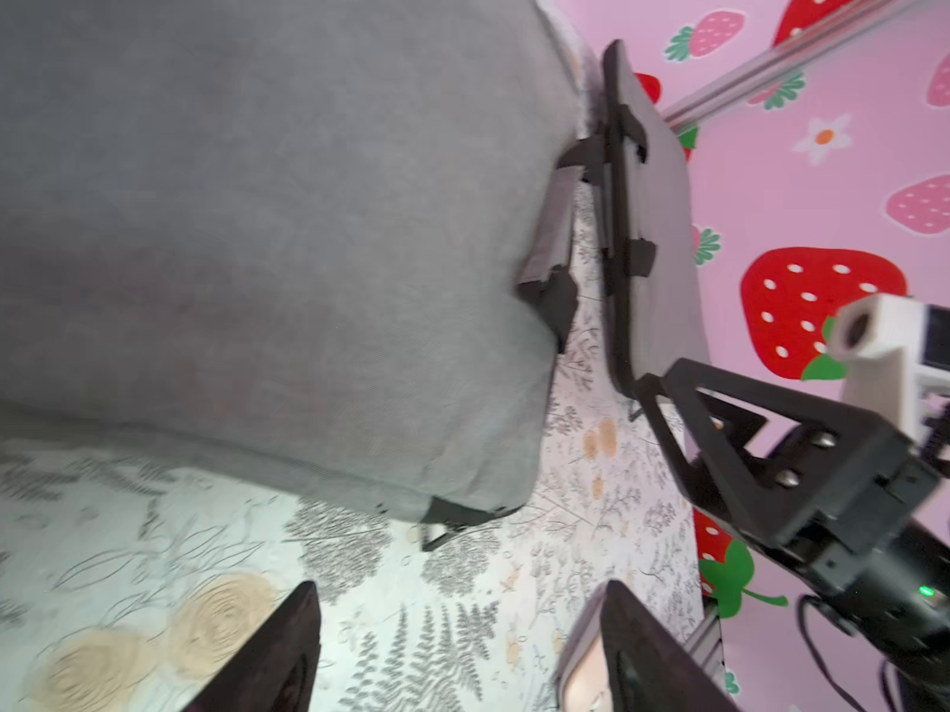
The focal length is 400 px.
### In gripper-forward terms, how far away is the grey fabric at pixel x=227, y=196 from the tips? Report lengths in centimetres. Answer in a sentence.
In the pointing direction, the distance still to close between the jaws and the grey fabric at pixel x=227, y=196 is 9.8 cm.

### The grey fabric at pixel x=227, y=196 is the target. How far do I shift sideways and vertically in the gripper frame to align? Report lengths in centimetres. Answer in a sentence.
The sideways and vertical offset from the gripper's axis to the grey fabric at pixel x=227, y=196 is 8.9 cm to the left and 7.5 cm up.

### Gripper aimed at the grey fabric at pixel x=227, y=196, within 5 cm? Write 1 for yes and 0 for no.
0

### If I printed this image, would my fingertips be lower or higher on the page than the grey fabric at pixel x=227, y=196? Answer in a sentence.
In the image, the fingertips appear lower than the grey fabric at pixel x=227, y=196.

